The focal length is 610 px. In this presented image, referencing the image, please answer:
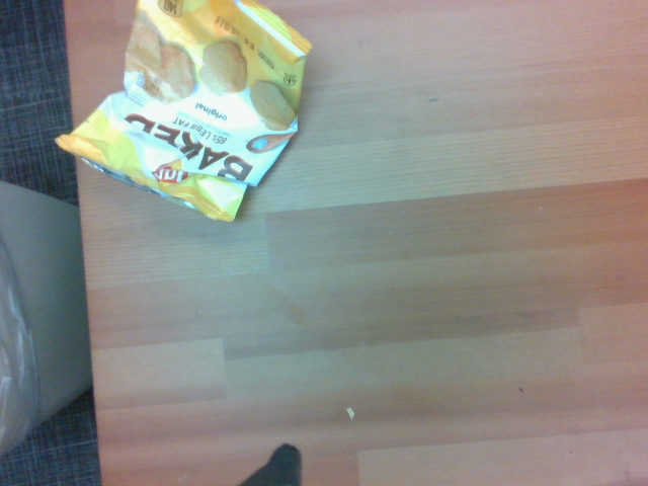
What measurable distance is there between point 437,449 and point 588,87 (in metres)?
0.27

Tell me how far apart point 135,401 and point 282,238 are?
6.06 inches

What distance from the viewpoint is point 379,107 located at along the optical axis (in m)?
0.43

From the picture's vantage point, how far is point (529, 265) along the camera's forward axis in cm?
42.6

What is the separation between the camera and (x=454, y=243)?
428mm

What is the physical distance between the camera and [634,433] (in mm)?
421

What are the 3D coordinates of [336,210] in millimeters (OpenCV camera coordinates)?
(8, -19, 431)

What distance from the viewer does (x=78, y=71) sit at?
1.452 feet

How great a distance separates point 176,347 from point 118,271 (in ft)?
0.22

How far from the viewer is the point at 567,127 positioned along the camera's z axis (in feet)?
1.41

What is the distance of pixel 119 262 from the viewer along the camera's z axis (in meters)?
0.44

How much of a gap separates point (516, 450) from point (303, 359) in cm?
15.8

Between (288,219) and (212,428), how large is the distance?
15.5 cm

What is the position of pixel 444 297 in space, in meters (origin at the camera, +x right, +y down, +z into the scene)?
(0.083, 0.042, 0.427)

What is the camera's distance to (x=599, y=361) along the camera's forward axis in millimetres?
423

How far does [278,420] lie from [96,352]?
138mm

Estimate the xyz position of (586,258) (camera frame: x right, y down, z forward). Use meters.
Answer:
(0.180, 0.015, 0.426)

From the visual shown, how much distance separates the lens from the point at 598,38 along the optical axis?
43.0cm
